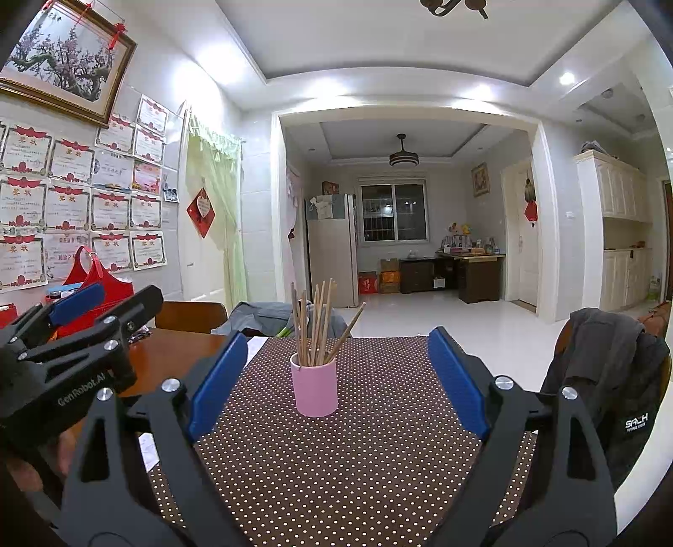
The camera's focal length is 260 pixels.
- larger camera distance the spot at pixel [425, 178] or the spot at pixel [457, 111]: The spot at pixel [425, 178].
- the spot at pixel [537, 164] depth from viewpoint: 2.15 m.
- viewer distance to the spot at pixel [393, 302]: 3.91 m.
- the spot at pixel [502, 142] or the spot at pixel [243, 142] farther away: The spot at pixel [502, 142].
